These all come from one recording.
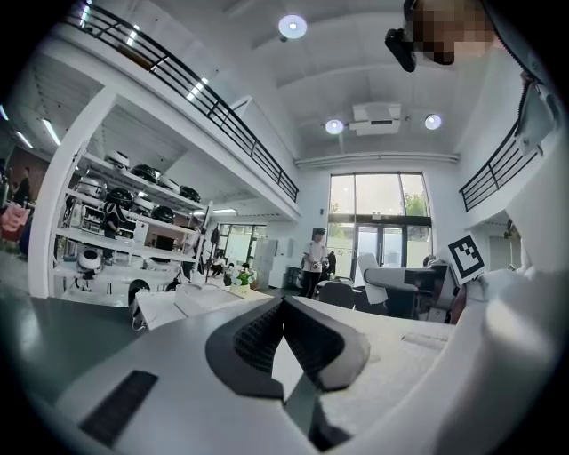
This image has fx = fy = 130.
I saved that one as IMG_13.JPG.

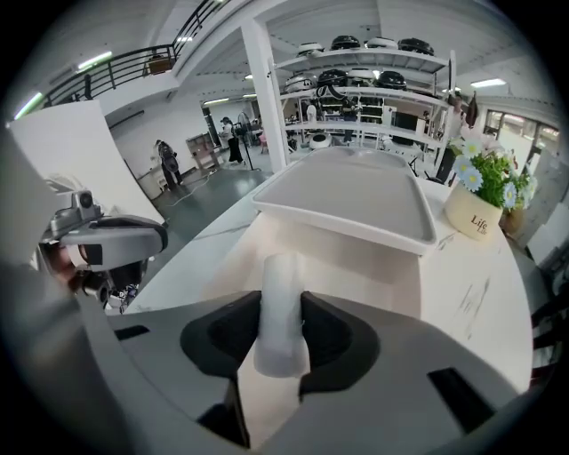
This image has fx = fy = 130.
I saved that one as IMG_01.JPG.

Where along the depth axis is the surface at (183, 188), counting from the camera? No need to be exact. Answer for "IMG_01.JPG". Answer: Approx. 3.1 m
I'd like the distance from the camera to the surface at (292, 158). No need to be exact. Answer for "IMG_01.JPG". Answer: Approx. 1.9 m
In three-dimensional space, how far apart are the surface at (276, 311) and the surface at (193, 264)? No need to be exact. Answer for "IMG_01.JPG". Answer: Approx. 0.2 m
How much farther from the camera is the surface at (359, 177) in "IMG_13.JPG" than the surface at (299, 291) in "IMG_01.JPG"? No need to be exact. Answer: 4.5 m
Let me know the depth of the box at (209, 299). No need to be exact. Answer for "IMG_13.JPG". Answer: Approx. 0.4 m
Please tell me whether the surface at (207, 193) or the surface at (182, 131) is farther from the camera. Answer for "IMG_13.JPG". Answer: The surface at (207, 193)
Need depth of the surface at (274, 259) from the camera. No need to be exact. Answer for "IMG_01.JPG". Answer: Approx. 0.1 m
